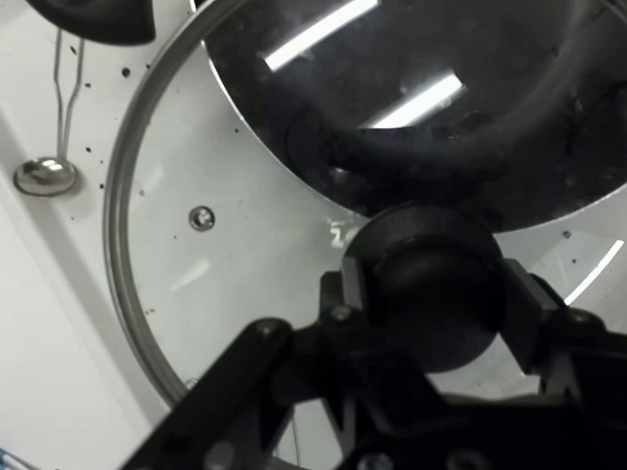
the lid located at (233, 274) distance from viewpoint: 0.349 m
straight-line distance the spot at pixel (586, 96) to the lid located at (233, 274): 0.247 m
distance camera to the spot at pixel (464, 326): 0.153 m
